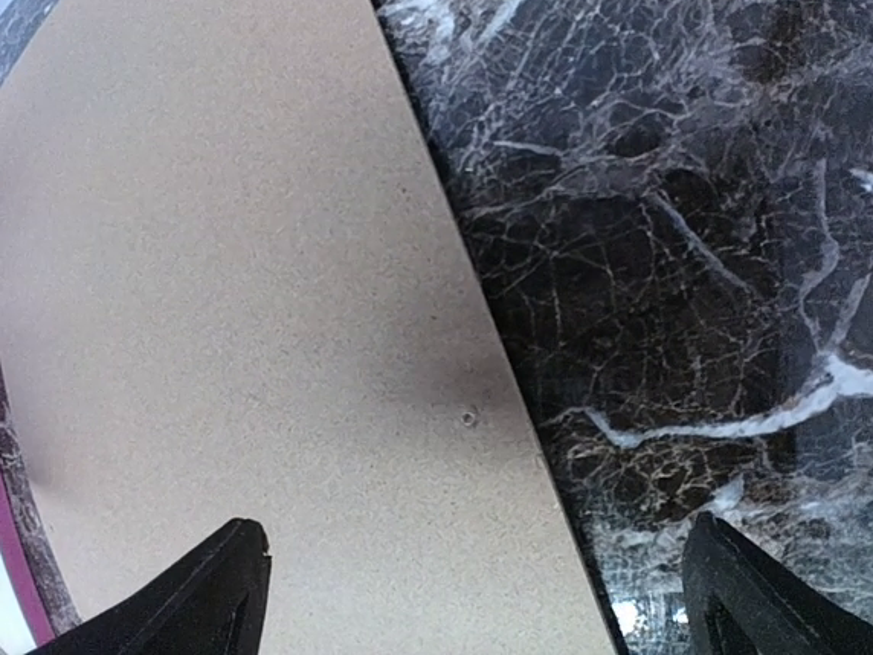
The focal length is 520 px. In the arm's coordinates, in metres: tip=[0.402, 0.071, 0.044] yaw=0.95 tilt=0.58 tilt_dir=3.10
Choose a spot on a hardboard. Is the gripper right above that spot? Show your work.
Hardboard: at (246, 322)
Spot straight below the gripper: (513, 508)
Error right in the picture ≈ -0.084 m
Error up in the picture ≈ 0.043 m
Picture right, in the arm's axes = (cos(yaw), sin(yaw)) = (cos(0.95), sin(0.95)) = (0.582, 0.813)
Picture up, in the arm's axes = (-sin(yaw), cos(yaw)) = (-0.813, 0.582)
Move = error right · picture right + error up · picture up = -0.084 · (0.582, 0.813) + 0.043 · (-0.813, 0.582) = (-0.084, -0.043) m
Target = tip + move = (0.402, 0.071) + (-0.084, -0.043) = (0.318, 0.028) m
Distance to move = √((-0.084)² + (-0.043)²) = 0.094 m
Lined up (within 0.02 m)? 0.094 ≥ 0.02, so no
